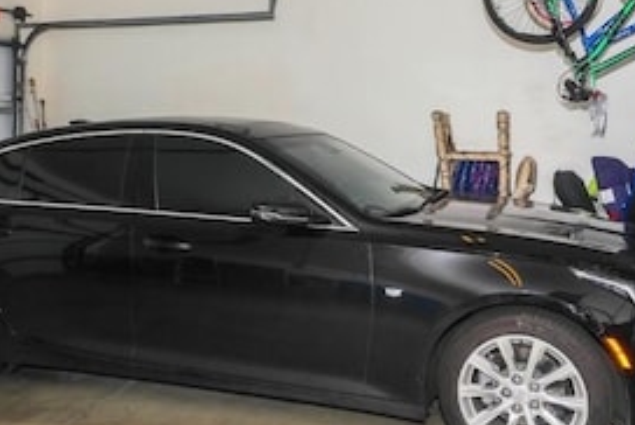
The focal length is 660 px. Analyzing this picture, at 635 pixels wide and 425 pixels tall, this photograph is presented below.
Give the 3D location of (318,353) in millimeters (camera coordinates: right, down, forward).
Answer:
(8, 572, 2889)

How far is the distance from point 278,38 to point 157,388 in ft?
10.6

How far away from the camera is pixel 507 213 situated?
3145 mm

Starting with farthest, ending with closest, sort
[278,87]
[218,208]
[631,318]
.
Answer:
[278,87] > [218,208] > [631,318]

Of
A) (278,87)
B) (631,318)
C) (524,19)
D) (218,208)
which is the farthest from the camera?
(278,87)

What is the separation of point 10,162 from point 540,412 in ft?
9.00

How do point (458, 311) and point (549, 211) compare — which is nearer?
point (458, 311)

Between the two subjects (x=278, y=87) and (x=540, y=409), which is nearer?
(x=540, y=409)

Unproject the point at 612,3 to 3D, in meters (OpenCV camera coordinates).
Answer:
(2.24, -1.59, 4.77)

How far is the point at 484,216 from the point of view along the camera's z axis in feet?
10.1

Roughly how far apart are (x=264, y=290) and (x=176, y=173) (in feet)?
2.35

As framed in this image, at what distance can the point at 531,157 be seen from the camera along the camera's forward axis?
5048mm

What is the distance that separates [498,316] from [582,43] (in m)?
2.87

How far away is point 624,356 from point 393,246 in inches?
37.4

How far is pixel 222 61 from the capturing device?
5846 millimetres

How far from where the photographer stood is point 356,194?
306 cm

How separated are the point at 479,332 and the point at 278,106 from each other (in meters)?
3.51

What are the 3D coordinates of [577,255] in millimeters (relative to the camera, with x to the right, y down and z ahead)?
(1031, 156, 2637)

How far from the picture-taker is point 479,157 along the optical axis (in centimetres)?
499

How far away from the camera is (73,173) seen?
329 cm

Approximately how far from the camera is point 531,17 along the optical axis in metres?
4.39

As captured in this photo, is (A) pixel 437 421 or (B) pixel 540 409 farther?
(A) pixel 437 421

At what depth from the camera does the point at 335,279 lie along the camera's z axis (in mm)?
2829
